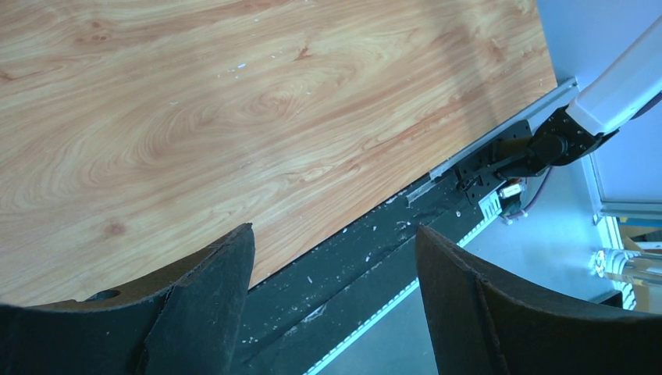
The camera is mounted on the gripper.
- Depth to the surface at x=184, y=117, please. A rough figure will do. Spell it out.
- thirty-two centimetres
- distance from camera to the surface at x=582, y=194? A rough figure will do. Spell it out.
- seventy centimetres
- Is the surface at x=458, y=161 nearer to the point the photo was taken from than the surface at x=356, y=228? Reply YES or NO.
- NO
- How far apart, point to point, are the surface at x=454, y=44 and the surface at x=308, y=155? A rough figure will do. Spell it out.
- thirty centimetres
